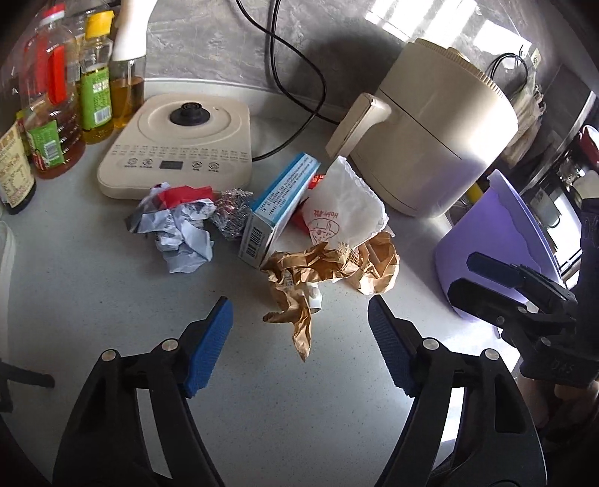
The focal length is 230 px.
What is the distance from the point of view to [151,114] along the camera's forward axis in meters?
0.23

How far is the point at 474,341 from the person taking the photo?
24.8 cm

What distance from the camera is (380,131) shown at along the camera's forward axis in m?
0.29

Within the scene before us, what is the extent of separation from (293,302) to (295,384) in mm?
69

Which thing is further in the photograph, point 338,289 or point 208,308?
point 338,289

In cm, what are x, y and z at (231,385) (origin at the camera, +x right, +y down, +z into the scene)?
(-4.8, 10.4, 13.7)

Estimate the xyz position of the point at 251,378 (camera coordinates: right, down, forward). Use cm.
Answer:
(-3.5, 10.1, 14.5)

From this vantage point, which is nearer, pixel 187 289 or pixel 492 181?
pixel 187 289

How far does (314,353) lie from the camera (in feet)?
0.57

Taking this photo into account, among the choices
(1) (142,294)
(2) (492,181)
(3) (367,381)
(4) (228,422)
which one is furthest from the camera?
(2) (492,181)

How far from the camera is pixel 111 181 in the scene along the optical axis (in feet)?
0.52

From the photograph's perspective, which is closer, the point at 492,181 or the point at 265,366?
the point at 265,366

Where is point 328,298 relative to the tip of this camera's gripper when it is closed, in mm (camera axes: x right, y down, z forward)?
(27, 20, 79)

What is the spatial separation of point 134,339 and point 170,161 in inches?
6.65

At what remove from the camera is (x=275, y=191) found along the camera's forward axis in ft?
0.56

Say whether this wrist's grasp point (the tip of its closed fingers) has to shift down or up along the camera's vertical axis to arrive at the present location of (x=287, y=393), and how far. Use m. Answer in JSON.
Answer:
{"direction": "down", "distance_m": 0.081}

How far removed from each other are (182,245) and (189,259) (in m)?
0.01

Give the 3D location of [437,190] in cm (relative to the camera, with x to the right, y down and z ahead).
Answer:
(20.0, -7.3, 28.6)

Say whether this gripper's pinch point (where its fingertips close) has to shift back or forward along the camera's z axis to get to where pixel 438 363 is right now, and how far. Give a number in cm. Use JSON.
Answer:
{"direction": "back", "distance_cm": 7.2}

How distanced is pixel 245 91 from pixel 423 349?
1.315ft

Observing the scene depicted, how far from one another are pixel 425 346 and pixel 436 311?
0.767ft

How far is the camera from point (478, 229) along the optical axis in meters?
0.22

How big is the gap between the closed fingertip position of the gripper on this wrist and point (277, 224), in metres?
0.05

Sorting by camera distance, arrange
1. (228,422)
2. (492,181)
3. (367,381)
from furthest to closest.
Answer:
(492,181), (367,381), (228,422)

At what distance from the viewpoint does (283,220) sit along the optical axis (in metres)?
0.17

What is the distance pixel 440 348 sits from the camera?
0.07 m

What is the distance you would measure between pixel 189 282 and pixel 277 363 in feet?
0.31
